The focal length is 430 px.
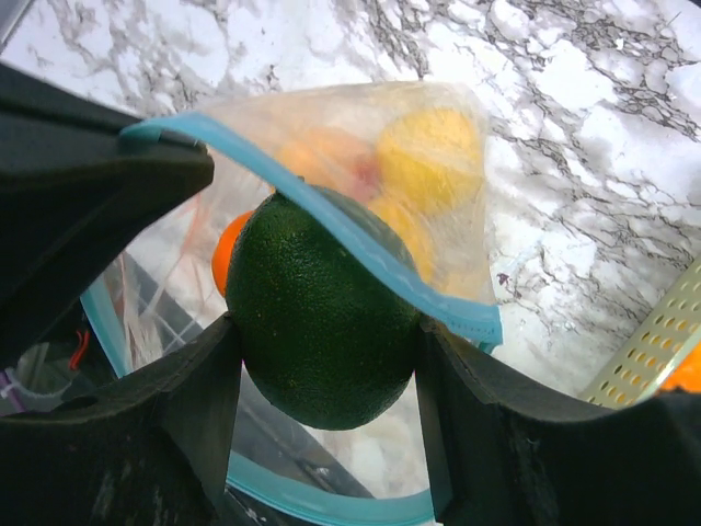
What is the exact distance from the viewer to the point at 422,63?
349 mm

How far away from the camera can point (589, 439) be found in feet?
0.14

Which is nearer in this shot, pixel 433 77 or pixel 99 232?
pixel 99 232

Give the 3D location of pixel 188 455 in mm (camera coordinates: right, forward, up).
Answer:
(-33, 84, -37)

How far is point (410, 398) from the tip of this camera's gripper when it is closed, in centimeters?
23.1

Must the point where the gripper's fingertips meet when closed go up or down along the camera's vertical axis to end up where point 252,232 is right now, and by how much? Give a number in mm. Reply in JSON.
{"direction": "up", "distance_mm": 29}

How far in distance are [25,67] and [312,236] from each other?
0.48m

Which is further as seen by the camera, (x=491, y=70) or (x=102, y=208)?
(x=491, y=70)

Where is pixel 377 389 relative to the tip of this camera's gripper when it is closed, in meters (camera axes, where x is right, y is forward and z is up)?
(0.013, -0.021, -0.017)

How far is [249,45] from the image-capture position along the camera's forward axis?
37.8 cm

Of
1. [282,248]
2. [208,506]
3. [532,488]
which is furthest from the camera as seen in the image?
[282,248]

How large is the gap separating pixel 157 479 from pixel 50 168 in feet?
0.19

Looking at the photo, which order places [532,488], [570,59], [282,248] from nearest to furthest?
[532,488], [282,248], [570,59]

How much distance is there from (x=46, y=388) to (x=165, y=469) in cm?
45.4

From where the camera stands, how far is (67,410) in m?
0.07

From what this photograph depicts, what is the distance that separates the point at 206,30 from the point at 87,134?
360mm

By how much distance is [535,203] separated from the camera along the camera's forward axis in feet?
1.09

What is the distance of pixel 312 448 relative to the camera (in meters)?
0.37

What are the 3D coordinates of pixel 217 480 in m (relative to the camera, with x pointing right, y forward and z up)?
(-0.033, 0.102, -0.051)

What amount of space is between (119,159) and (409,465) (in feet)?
1.11

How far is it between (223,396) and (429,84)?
1.032ft

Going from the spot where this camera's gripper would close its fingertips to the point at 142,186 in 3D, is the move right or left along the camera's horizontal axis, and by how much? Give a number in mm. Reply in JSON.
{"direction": "left", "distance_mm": 48}

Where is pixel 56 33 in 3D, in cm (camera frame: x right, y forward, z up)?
(-29.3, 41.8, 22.9)

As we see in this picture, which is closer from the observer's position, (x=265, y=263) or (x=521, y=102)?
(x=265, y=263)

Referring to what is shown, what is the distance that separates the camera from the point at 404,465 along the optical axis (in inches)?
14.08

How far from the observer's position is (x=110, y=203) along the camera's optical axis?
102 millimetres

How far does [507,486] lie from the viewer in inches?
2.40
